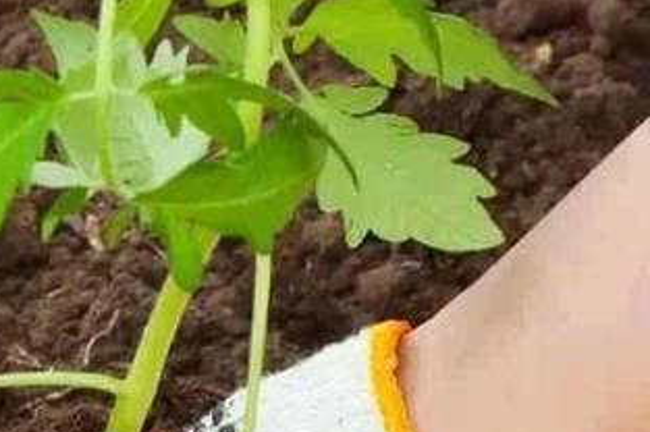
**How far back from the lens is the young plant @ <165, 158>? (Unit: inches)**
about 31.1 inches

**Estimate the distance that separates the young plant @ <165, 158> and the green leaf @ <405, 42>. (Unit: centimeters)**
about 8.6 centimeters

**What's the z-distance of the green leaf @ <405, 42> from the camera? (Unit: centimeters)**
about 84.4 centimeters

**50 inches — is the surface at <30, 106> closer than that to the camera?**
yes

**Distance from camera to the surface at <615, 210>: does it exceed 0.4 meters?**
yes

